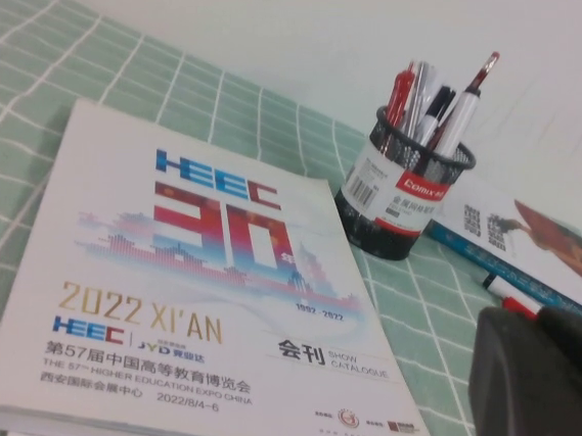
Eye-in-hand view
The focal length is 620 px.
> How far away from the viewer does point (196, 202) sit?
44.5 cm.
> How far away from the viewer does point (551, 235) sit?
71.0 cm.
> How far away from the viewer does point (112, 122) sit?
49.5 cm.
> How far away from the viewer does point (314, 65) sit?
75.9 cm.
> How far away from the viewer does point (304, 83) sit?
76.9 cm.
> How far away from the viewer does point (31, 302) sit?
29.9 cm.
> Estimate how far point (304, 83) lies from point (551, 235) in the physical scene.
That's roughly 34.2 cm.
